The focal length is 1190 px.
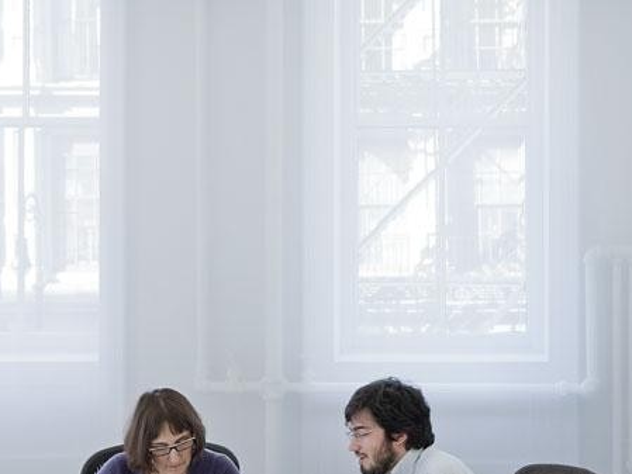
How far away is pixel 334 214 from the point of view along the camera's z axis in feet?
16.5

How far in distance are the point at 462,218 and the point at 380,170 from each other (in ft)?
1.31

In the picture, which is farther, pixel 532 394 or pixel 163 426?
pixel 532 394

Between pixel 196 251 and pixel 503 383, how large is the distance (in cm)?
140

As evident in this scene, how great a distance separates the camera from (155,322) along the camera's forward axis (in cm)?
507

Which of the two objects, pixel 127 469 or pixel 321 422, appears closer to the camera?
pixel 127 469

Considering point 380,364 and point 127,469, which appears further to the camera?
point 380,364

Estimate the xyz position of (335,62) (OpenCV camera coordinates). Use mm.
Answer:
(86, -731, 5055)

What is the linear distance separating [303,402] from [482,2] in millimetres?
1852

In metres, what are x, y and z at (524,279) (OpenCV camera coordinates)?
(0.88, 0.18, 4.98)

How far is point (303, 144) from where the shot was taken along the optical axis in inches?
198

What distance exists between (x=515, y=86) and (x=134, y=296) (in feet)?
6.01

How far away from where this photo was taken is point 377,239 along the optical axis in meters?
5.03

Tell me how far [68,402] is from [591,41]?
2.68 m

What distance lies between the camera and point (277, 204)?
5.00m

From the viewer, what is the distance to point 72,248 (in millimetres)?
5147

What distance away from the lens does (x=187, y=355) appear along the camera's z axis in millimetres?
5057

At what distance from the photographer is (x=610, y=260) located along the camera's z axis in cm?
488

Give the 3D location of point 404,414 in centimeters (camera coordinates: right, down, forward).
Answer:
(21, 42, 278)

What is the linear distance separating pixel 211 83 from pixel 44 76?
71cm

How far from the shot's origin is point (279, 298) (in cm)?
499
